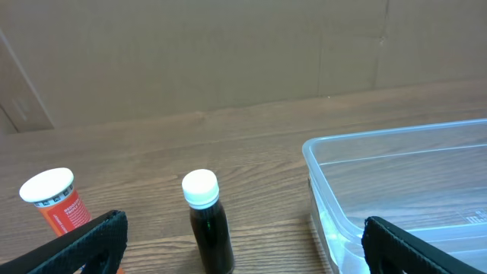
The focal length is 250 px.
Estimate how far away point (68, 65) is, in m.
0.544
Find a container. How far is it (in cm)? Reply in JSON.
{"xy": [403, 174], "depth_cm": 29.6}
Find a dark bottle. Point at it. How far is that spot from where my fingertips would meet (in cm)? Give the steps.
Where the fingertips would meet: at (242, 224), depth ≈ 9.5 cm
Dark bottle: at (200, 183), depth ≈ 20.7 cm
Ahead = object depth - fingertip depth = 20.7 - 9.5 = 11.2 cm
Right of the fingertips ≈ -3.6 cm
Down from the fingertips ≈ 0.4 cm
Total distance = √(ahead² + right² + down²) = √(11.2² + (-3.6)² + 0.4²) = 11.8 cm
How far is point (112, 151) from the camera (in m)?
0.489
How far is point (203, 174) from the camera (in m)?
0.217
